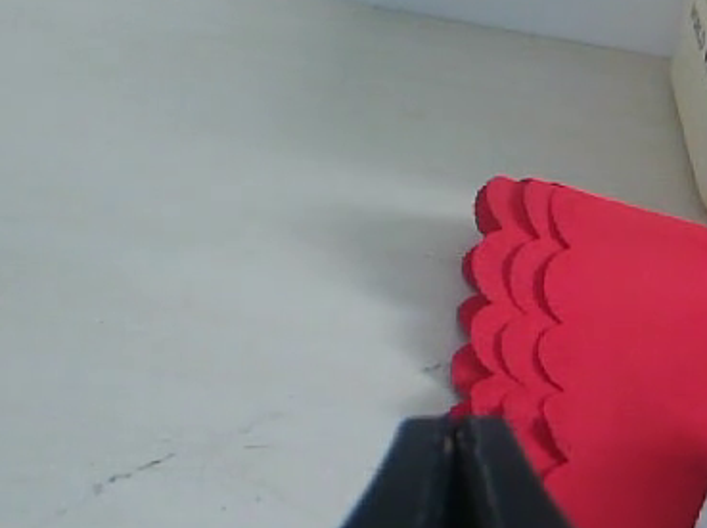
Input: How far into the scene is the spot at (311, 234), counting from the camera in centimetres? Answer in JSON.
Output: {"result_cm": 45.7}
Input: Would you say the spot at (497, 0) sits under 40 cm away from the camera? Answer in JSON.
Output: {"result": false}
Input: I want to know how far the spot at (282, 291) is from the camera. [centimetres] Answer in JSON.
Output: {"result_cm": 42.1}
Input: What distance is there between the spot at (497, 0) and the spot at (311, 234) in centimetres? Answer in JSON.
Output: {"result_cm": 28.9}
Input: Depth to the spot at (225, 219), please. [centimetres] Answer in JSON.
Output: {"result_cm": 46.1}
Input: Which one is deeper in the image, the spot at (560, 134) or the spot at (686, 421)? Answer in JSON.
Output: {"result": "spot at (560, 134)"}
Input: So how far away from us is the spot at (83, 431) in this picture in centimetres? Answer in JSON.
Output: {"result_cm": 35.4}
Input: Compute the norm of the vector from the spot at (686, 421) to the spot at (225, 219). [centimetres] Answer in JSON.
Output: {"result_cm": 23.1}
